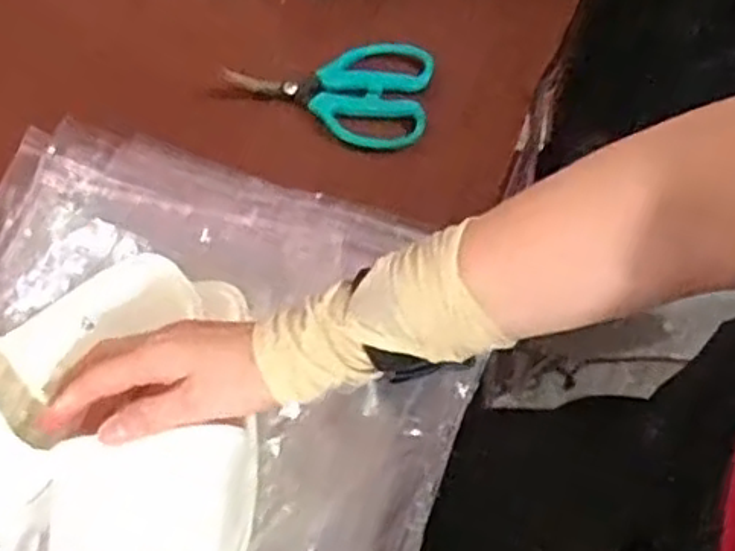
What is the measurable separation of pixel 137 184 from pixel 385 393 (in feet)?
0.77

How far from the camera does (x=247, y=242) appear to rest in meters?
0.59

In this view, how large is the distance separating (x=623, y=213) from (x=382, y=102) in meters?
0.29

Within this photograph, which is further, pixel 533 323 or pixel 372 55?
pixel 372 55

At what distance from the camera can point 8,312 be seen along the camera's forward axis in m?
0.57

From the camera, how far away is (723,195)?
376 mm

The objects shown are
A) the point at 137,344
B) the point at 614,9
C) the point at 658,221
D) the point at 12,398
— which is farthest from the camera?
the point at 614,9

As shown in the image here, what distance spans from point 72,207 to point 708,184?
0.40 m

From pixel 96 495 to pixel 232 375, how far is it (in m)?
0.10

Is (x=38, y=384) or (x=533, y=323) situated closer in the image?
(x=533, y=323)

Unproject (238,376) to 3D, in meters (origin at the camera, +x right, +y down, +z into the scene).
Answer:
(-0.069, 0.054, 0.473)

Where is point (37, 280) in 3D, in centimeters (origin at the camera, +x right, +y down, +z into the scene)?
(-21.2, 0.3, 57.7)

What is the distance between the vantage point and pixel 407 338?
0.45 metres

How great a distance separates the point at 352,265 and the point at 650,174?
24.5cm

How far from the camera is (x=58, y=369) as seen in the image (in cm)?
55.3

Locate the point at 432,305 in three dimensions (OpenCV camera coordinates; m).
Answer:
(0.033, 0.015, 0.444)

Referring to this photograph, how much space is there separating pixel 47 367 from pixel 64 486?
9.5cm

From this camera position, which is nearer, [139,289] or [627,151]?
[627,151]

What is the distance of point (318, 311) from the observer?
0.47m

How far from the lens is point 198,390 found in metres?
0.47

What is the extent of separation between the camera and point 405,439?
0.53m

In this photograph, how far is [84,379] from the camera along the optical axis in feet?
1.62

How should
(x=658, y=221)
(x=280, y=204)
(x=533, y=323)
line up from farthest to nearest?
(x=280, y=204) > (x=533, y=323) > (x=658, y=221)
